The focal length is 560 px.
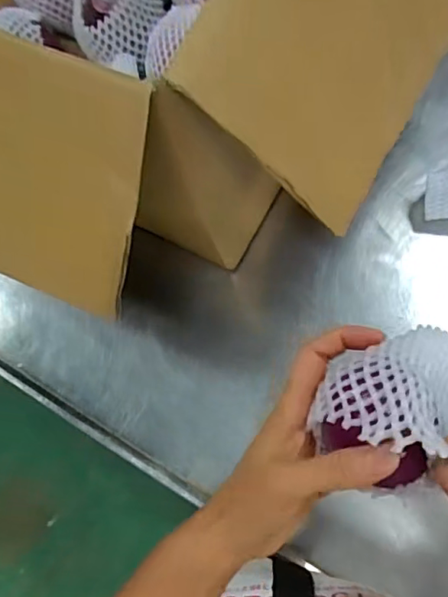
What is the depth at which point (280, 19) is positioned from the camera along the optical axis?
14.72 inches

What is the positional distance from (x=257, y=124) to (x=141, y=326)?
277 millimetres

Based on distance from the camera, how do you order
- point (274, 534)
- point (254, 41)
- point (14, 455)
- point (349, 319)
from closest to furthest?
point (274, 534), point (254, 41), point (349, 319), point (14, 455)

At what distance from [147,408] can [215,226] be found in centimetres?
19.4

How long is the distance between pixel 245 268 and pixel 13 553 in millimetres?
1146

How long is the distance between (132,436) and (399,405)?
0.363 meters

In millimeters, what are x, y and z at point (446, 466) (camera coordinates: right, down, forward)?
(102, 78, 241)

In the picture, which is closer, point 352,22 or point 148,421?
point 352,22

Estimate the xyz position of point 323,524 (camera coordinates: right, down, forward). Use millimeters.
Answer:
(106, 245, 561)

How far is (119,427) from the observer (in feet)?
1.848

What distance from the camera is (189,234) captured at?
53.6cm

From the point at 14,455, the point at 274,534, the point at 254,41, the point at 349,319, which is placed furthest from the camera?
the point at 14,455

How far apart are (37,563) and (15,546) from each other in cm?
7.1

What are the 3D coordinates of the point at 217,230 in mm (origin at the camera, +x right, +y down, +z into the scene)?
(-5, -55, 523)

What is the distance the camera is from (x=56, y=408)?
1.918ft

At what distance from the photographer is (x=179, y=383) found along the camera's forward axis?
567 mm

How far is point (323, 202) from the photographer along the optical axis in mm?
392

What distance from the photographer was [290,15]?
377mm

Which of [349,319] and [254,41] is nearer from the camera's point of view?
[254,41]

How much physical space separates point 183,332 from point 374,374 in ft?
1.086

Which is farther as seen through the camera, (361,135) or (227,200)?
(227,200)

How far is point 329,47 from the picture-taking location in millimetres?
390

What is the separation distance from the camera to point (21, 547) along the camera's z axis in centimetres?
135.0
